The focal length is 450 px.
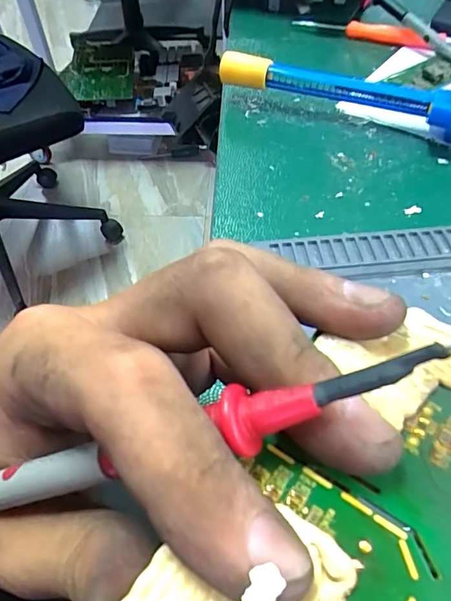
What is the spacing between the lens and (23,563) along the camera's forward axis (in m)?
0.10

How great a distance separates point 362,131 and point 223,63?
10.4 cm

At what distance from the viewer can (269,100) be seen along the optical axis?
0.32 metres

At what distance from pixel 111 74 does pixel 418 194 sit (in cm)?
155.8

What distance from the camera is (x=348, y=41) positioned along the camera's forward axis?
0.40 metres

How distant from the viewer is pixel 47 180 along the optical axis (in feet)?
5.06

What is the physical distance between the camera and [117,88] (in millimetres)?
1478

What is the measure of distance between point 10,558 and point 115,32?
2721 millimetres

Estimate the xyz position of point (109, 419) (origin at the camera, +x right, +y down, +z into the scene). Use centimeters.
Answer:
(-1.9, 1.9, 7.2)

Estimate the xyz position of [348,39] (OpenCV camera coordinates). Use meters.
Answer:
(0.106, -0.225, 0.397)

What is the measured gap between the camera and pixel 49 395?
3.26 inches

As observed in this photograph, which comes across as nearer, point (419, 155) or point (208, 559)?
point (208, 559)

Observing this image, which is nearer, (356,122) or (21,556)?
(21,556)

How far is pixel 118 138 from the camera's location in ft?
5.19

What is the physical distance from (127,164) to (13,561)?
1.67 metres

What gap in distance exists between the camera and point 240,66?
306 millimetres

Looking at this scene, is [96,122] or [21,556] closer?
[21,556]

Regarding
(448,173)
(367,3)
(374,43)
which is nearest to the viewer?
(448,173)

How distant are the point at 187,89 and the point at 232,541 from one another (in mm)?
558

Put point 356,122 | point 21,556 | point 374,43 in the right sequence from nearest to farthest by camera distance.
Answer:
point 21,556
point 356,122
point 374,43

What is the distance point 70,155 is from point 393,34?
1.58m

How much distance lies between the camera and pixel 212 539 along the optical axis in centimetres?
6.4

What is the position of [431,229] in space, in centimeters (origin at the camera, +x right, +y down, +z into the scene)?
(10.5, -3.6, 23.3)
